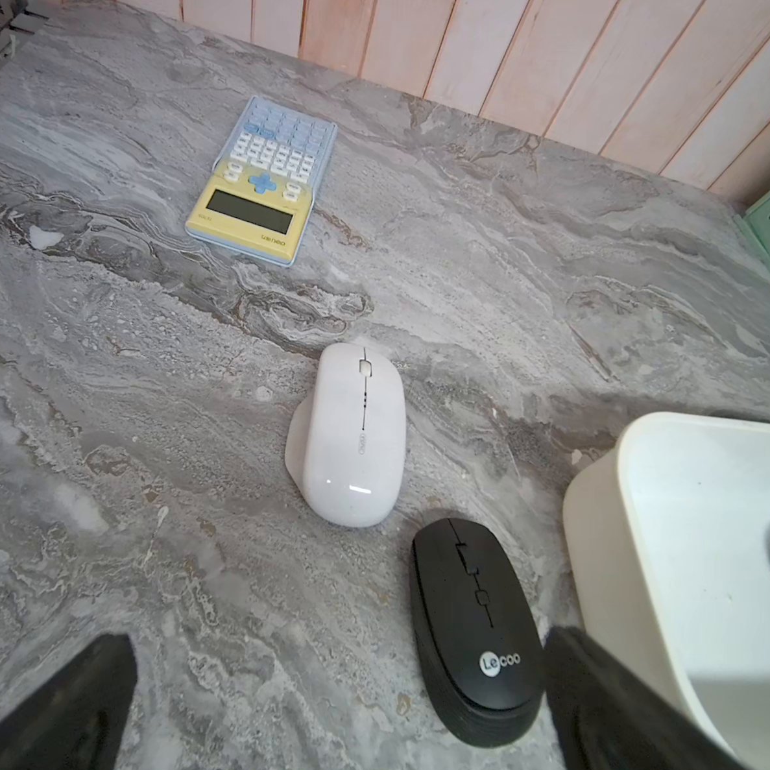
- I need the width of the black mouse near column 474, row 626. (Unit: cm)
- 5.9 centimetres
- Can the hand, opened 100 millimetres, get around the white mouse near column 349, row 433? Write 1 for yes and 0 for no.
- 1
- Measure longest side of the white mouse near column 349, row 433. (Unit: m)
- 0.103 metres
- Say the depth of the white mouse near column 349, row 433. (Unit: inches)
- 9.3 inches
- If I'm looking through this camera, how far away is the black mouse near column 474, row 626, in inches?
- 8.1 inches
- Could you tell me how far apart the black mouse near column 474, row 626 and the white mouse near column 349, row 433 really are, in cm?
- 10.6 centimetres
